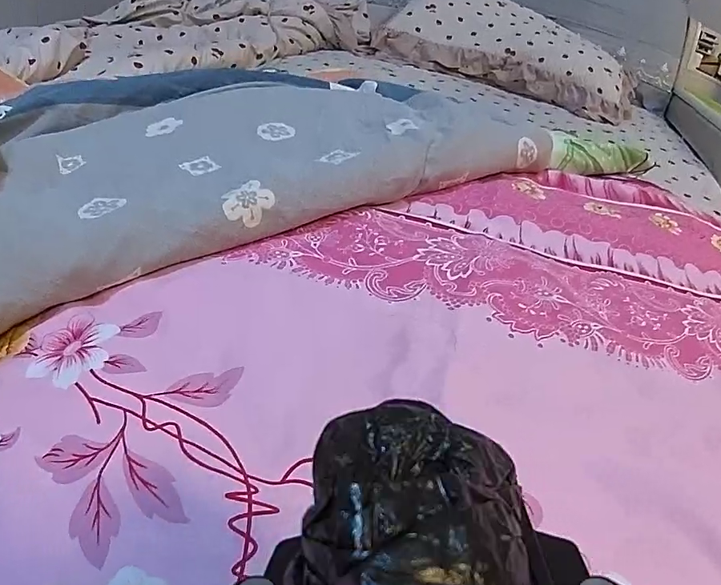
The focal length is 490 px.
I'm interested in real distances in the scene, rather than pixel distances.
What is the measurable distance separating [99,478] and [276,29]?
1350 millimetres

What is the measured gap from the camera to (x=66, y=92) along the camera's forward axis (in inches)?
23.00

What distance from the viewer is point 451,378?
281 millimetres

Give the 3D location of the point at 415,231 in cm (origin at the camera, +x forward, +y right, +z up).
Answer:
(43.1, 4.7, 5.4)

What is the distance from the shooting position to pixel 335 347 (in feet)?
0.973

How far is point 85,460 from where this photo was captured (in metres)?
0.209

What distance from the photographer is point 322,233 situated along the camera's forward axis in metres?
0.418

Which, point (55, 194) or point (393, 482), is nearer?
point (393, 482)

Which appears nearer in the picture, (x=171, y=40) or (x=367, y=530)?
(x=367, y=530)

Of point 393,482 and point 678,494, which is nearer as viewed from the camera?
point 393,482

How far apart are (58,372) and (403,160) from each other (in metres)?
0.360

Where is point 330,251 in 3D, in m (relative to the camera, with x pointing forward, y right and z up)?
(0.394, -0.024, 0.033)

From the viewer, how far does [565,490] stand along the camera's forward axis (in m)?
0.222

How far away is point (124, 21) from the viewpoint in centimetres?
123.9

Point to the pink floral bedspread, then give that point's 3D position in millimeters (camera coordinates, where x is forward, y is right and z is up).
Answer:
[586, 374], at (298, 149, -51)

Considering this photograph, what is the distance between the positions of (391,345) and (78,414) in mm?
190

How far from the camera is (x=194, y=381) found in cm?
26.4

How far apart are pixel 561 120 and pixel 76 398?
3.935 ft
